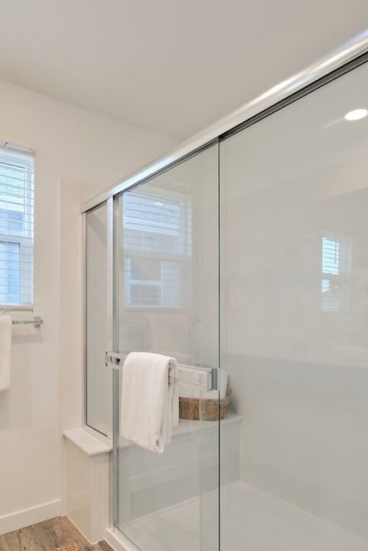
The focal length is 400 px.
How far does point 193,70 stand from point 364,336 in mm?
1604

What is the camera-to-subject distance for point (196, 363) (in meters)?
1.56

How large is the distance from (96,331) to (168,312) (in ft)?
2.19

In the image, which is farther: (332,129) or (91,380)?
(91,380)

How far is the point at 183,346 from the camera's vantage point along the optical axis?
163cm

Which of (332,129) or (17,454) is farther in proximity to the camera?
(17,454)

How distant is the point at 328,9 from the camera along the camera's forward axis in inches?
69.3

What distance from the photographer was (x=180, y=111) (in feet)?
8.33

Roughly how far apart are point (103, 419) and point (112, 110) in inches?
71.4

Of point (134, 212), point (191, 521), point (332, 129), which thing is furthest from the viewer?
point (134, 212)

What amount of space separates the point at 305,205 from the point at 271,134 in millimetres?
258

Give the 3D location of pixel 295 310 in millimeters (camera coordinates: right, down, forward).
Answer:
(358, 117, 1349)

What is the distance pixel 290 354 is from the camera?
1388mm

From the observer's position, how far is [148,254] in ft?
6.09

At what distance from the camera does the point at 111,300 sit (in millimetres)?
2058

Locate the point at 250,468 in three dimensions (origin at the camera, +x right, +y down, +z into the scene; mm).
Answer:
(242, 719, 1486)

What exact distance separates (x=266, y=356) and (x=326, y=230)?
0.47 metres

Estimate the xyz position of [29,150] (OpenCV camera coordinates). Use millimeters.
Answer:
(-834, -671, 2132)

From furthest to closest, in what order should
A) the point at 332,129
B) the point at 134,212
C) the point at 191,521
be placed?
1. the point at 134,212
2. the point at 191,521
3. the point at 332,129

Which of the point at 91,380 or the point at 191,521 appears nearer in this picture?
the point at 191,521

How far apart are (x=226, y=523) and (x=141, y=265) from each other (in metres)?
1.11

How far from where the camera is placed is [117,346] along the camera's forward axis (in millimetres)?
1995

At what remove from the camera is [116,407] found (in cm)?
199
